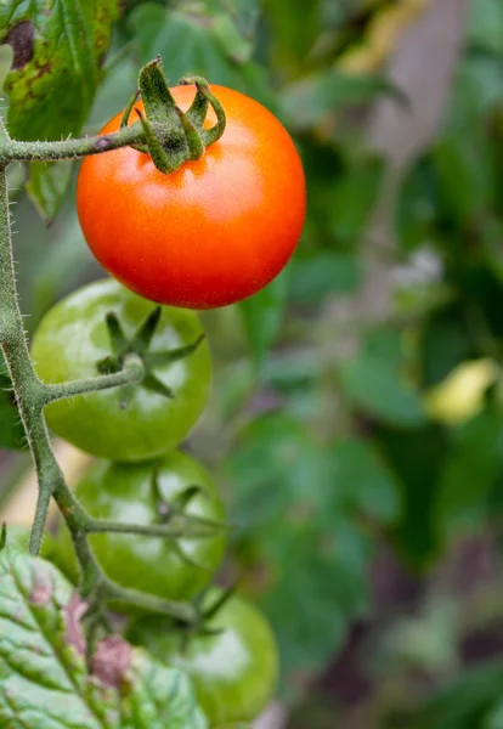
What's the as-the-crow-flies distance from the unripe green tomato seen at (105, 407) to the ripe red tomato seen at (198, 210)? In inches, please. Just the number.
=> 3.4
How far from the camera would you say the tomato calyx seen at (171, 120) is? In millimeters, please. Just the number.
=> 340
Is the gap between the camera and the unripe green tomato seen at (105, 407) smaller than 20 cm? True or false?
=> false
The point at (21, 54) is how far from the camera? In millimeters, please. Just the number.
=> 375
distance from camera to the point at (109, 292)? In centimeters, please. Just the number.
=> 41.7
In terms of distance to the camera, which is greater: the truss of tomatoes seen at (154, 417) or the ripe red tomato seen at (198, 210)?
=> truss of tomatoes
